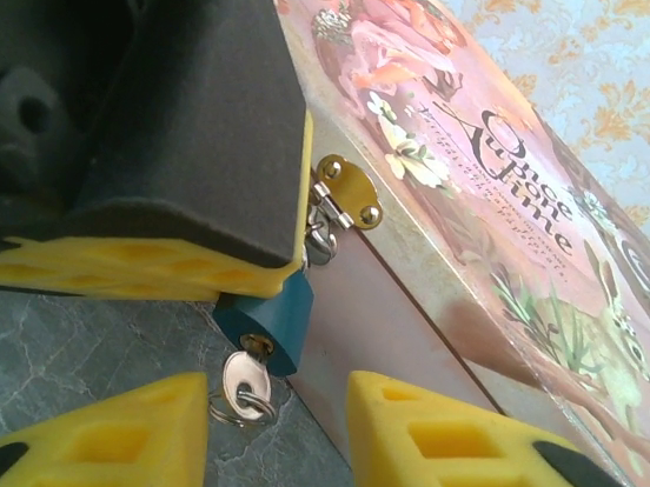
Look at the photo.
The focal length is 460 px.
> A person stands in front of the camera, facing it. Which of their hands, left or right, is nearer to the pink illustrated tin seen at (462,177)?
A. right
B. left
B
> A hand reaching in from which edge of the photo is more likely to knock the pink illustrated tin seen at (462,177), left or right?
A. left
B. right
B
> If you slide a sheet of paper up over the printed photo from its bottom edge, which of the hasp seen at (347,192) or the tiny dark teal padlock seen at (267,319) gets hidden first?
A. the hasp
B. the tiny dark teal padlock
B
